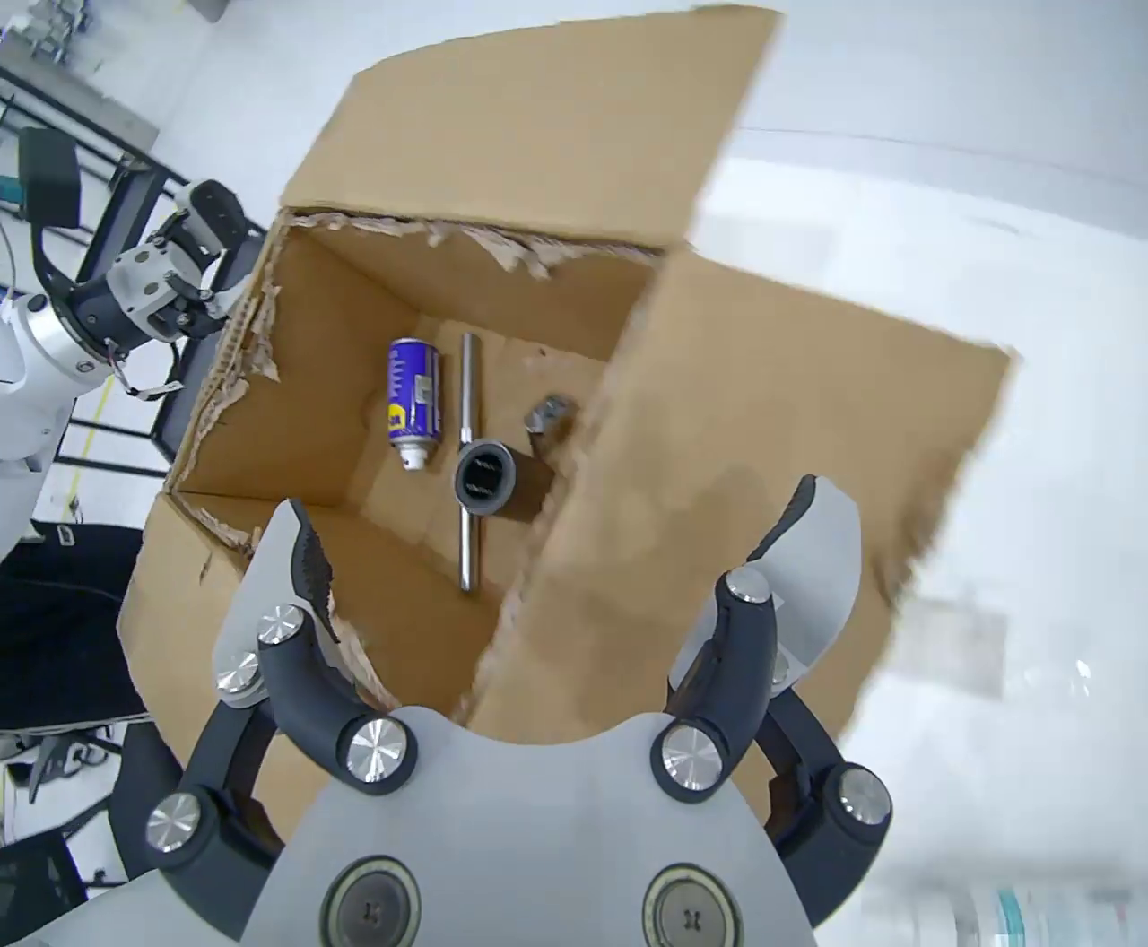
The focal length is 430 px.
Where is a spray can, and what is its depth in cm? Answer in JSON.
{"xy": [412, 396], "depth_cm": 36.9}
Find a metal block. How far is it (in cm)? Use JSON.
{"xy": [546, 414], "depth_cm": 33.3}
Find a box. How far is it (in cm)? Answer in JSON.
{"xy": [539, 117], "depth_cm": 20.2}
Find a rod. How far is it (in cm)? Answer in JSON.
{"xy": [466, 538], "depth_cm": 35.9}
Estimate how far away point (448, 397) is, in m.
0.411
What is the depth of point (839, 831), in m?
0.061
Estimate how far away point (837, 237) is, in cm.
28.3
